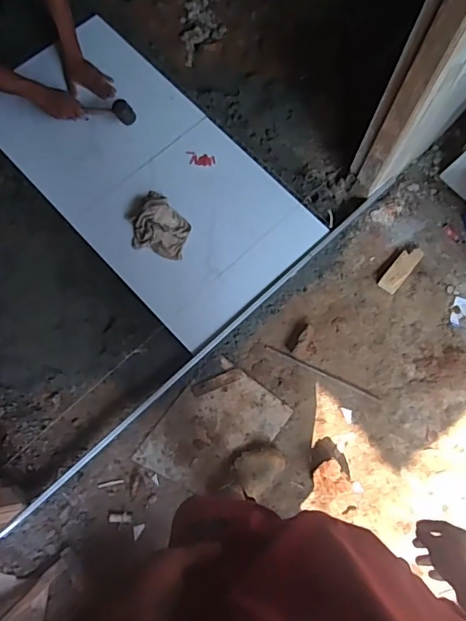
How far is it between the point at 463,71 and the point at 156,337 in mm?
1060

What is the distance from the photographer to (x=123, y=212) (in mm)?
1547

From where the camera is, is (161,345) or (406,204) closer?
(161,345)

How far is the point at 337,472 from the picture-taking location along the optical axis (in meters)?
1.346

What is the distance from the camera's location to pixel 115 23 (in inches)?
69.78

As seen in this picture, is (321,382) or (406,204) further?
(406,204)

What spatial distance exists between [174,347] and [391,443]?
0.676 meters

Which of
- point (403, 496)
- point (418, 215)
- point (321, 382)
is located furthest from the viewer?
point (418, 215)

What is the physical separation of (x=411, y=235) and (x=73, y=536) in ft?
4.425

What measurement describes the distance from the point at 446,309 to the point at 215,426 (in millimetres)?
801

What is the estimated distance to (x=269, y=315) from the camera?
154.4 cm

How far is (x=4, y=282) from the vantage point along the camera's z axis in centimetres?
151.1

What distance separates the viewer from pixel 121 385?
1455mm

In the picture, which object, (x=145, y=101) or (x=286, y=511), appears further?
(x=145, y=101)

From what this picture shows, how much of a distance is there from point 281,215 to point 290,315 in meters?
0.322

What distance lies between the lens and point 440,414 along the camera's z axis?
140.5 centimetres

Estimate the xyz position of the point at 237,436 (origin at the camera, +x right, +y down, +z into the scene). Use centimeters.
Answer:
(1.4, 36.2, 143.4)

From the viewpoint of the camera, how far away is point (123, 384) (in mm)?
1455

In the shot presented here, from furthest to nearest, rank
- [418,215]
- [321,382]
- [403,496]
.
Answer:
[418,215], [321,382], [403,496]

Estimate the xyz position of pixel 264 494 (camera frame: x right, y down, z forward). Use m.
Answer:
(0.086, 0.499, 1.350)

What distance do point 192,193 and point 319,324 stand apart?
1.890ft

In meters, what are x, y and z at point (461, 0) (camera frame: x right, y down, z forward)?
(0.433, -0.588, 0.945)

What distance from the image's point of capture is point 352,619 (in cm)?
35.7
